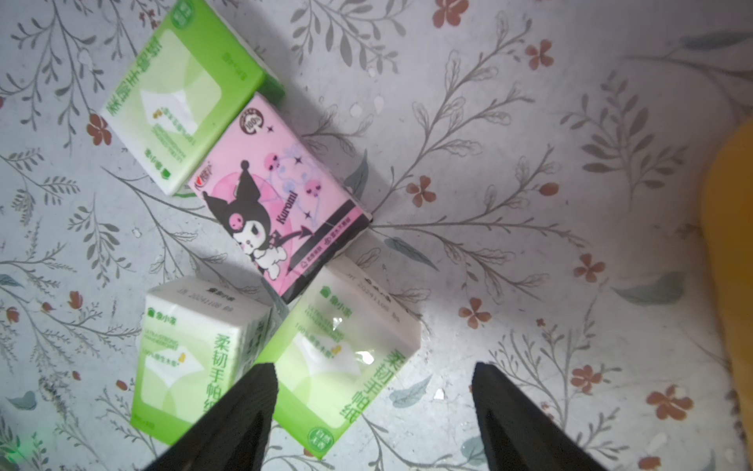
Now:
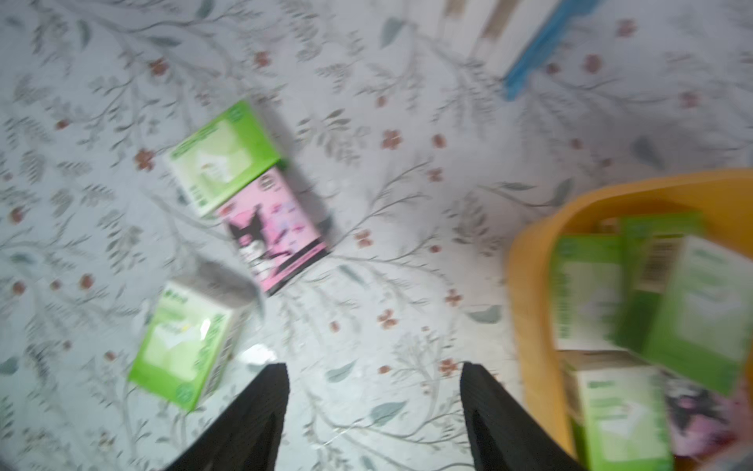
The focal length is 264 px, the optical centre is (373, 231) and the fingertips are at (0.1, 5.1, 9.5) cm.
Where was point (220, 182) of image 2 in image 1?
[183, 136]
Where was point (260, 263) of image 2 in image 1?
[263, 254]
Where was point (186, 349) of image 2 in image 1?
[190, 386]
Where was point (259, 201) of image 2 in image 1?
[244, 156]
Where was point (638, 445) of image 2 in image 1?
out of view
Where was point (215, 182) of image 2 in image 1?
[175, 137]
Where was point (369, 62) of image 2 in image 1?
out of view
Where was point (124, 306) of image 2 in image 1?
[122, 326]
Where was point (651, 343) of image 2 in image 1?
out of view
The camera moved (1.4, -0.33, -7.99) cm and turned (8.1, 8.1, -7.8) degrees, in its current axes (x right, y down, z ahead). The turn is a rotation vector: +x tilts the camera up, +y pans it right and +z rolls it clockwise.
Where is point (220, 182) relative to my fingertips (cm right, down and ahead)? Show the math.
In image 1: (183, 136)
Lens distortion: small
Corrected for the turn = (183, 136) rotated by (-8.1, -8.1, 7.8) degrees = (145, 139)
Parallax in x = 145 - 220 = -75 px
Pixels from centre = 145 - 373 = -228 px
Depth = (focal length * move right - pixels from centre * move ahead) / parallax = (264 * 1.4 - (-228) * (-7.99)) / (-75) = (369.6 - 1821.72) / (-75) = -1452.12 / (-75) = 19.4 cm
Right of the camera: about -11.3 cm
Down from the camera: about -3.3 cm
Offset = (right, down, depth) - fingertips = (-11.3, -3.3, 19.4) - (0.1, 5.1, 9.5) = (-11.4, -8.4, 9.9) cm
Is that point where the fingertips would close? no
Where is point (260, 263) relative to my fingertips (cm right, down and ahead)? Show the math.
In image 1: (263, 254)
Lens distortion: small
Corrected for the turn = (263, 254) rotated by (-8.1, -8.1, 7.8) degrees = (208, 276)
Parallax in x = 208 - 260 = -52 px
Pixels from centre = 208 - 373 = -165 px
Depth = (focal length * move right - pixels from centre * move ahead) / parallax = (264 * 1.4 - (-165) * (-7.99)) / (-52) = (369.6 - 1318.35) / (-52) = -948.75 / (-52) = 18.2 cm
Right of the camera = (x - centre x) * depth / focal length = (260 - 373) * 18.2 / 264 = -7.8 cm
Down from the camera = (y - centre y) * depth / focal length = (263 - 231) * 18.2 / 264 = 2.2 cm
Offset = (right, down, depth) - fingertips = (-7.8, 2.2, 18.2) - (0.1, 5.1, 9.5) = (-7.9, -2.9, 8.7) cm
Is that point where the fingertips would close? no
